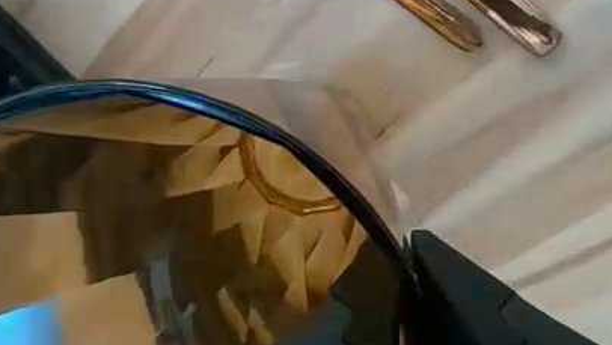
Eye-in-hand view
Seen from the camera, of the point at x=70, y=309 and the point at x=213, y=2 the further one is the point at x=213, y=2.
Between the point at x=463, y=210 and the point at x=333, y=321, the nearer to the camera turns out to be the point at x=333, y=321.
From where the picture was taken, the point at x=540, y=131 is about 21.8 cm away.
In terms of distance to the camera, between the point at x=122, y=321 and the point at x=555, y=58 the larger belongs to the point at x=555, y=58.
